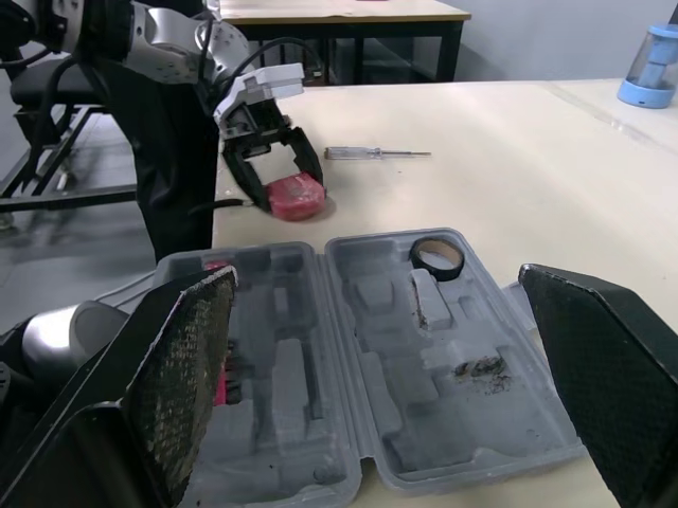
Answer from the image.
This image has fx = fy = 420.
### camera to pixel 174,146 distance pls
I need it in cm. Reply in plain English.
The camera's distance to pixel 174,146 comes out to 79 cm.

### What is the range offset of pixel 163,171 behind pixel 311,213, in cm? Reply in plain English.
The depth gap between pixel 311,213 and the farther pixel 163,171 is 44 cm.

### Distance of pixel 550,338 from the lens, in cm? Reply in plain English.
In this image, the depth of pixel 550,338 is roughly 9 cm.

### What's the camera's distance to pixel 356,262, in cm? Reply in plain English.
Pixel 356,262 sits 34 cm from the camera.

